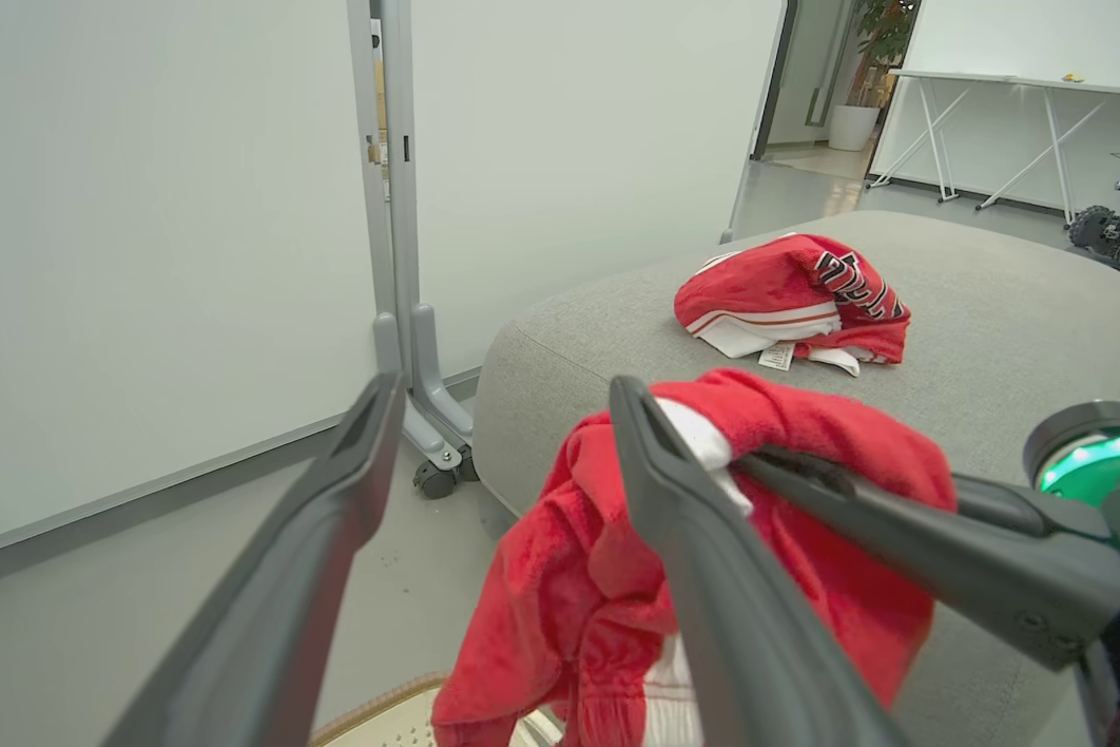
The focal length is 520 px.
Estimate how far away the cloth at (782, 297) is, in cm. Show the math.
Actual size ~ 19.7 cm
Opposite edges: (685, 282), (910, 317)
Size in pixels = sqrt((910 - 685)**2 + (317 - 282)**2) = 228 px
Distance from the camera = focal length * actual size / size in pixels = 520 * 19.7 / 228 = 44.9 cm
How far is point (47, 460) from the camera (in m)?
0.610
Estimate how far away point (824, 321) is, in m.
0.437
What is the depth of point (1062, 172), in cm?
217.1
